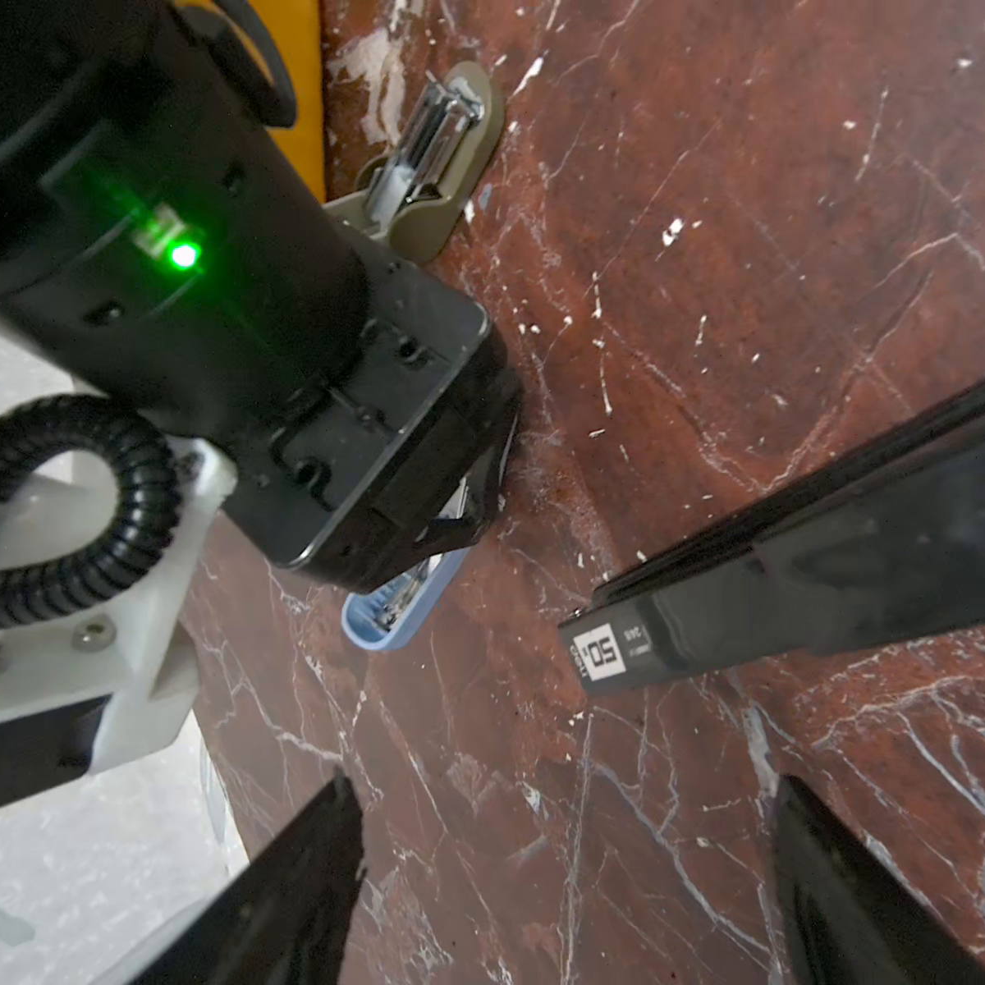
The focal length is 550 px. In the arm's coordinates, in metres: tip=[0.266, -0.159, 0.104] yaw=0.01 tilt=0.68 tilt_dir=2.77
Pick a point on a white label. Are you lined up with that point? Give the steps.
White label: at (604, 653)
Spot straight below the gripper: (692, 669)
Gap right in the image ≈ -0.029 m
Gap up in the image ≈ -0.008 m (measured in the arm's xy plane; from this camera angle, the point appears above the landing spot)
Image right, in the arm's axes = (cos(yaw), sin(yaw)) = (cos(0.01), sin(0.01)) = (1.000, 0.010)
Image up, in the arm's axes = (-sin(yaw), cos(yaw)) = (-0.010, 1.000)
Move = gap right × image right + gap up × image up = -0.029 × (1.000, 0.010) + (-0.008) × (-0.010, 1.000) = (-0.029, -0.008) m
New position = tip + move = (0.266, -0.159) + (-0.029, -0.008) = (0.237, -0.167) m
Length of the move = √((-0.029)² + (-0.008)²) = 0.030 m
Lined up (within 0.02 m)? 0.030 ≥ 0.02, so no
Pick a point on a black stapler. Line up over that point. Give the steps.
Black stapler: at (932, 528)
Spot straight below the gripper: (692, 669)
Gap right in the image ≈ 0.044 m
Gap up in the image ≈ 0.046 m
Image right, in the arm's axes = (cos(yaw), sin(yaw)) = (cos(0.01), sin(0.01)) = (1.000, 0.010)
Image up, in the arm's axes = (-sin(yaw), cos(yaw)) = (-0.010, 1.000)
Move = gap right × image right + gap up × image up = 0.044 × (1.000, 0.010) + 0.046 × (-0.010, 1.000) = (0.044, 0.046) m
New position = tip + move = (0.266, -0.159) + (0.044, 0.046) = (0.310, -0.113) m
Length of the move = √(0.044² + 0.046²) = 0.064 m
Already lined up (within 0.02 m)? 0.064 ≥ 0.02, so no
